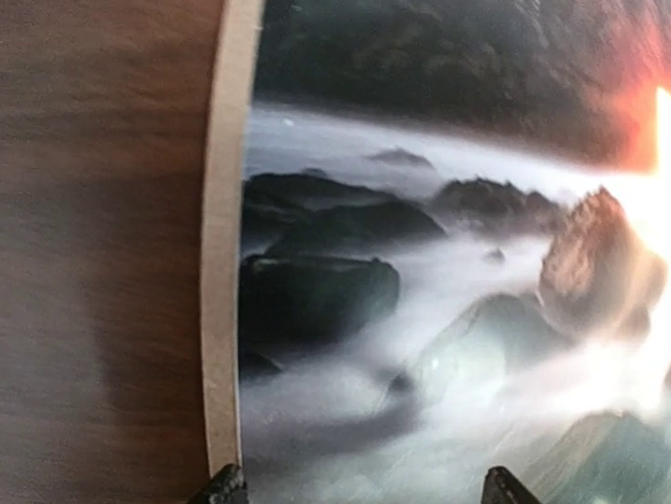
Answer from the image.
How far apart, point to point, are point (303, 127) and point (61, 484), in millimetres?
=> Roughly 105 mm.
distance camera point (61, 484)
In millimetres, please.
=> Its depth is about 80 mm.
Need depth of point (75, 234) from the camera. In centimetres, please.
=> Point (75, 234) sits about 7.5 cm away.
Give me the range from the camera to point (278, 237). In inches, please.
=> 3.4 in from the camera.
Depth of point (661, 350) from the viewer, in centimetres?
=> I'd say 13.4 cm.
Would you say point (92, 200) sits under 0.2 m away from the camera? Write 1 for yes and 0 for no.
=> 1
